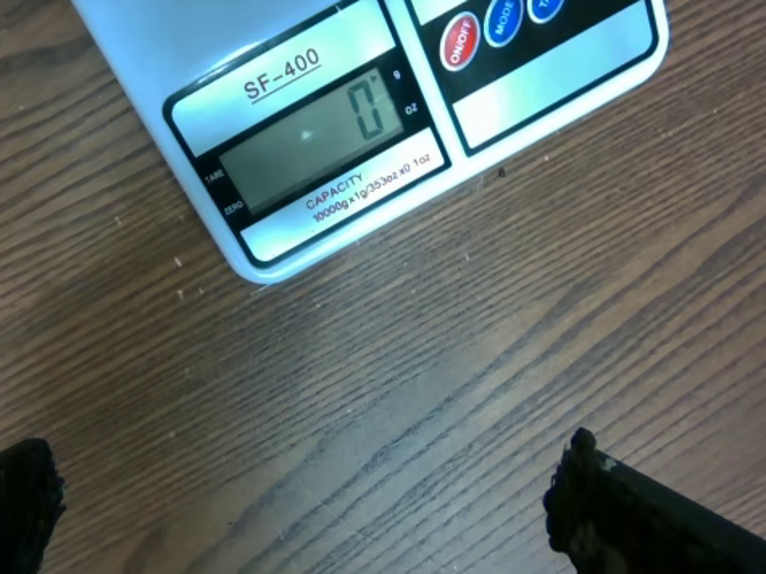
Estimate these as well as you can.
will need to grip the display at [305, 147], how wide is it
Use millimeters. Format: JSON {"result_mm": 20}
